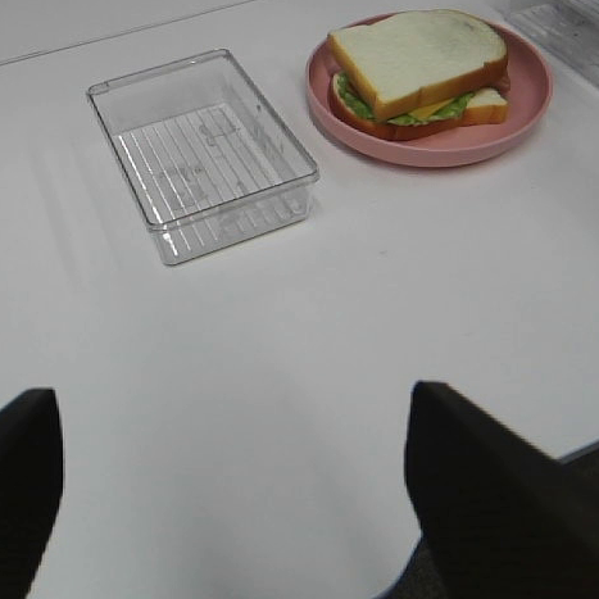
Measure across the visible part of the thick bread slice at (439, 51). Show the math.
True span ≈ 13.4 cm
Opposite edges: (349, 78), (498, 35)
Apparent span = √((498 − 349)² + (78 − 35)²) = 155 px
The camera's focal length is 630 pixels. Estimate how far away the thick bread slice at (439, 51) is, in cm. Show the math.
Depth = focal length × true span ÷ apparent span = 630 × 13.4 ÷ 155 = 54.5 cm
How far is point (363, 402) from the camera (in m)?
0.39
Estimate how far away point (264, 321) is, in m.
0.43
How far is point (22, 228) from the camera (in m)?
0.51
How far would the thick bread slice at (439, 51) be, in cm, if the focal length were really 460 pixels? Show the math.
Depth = focal length × true span ÷ apparent span = 460 × 13.4 ÷ 155 = 39.8 cm
